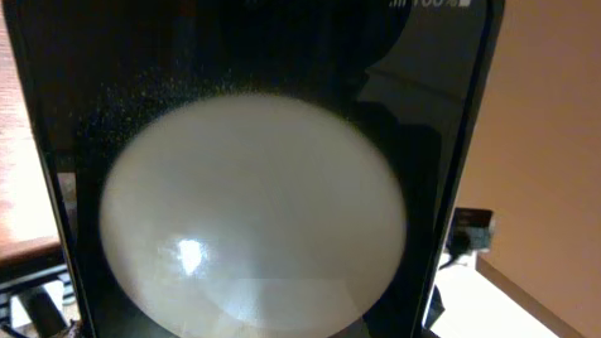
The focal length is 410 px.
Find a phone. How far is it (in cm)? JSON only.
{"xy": [361, 49], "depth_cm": 6.2}
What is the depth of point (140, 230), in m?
0.075
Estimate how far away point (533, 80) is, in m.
0.727
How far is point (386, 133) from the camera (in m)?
0.067
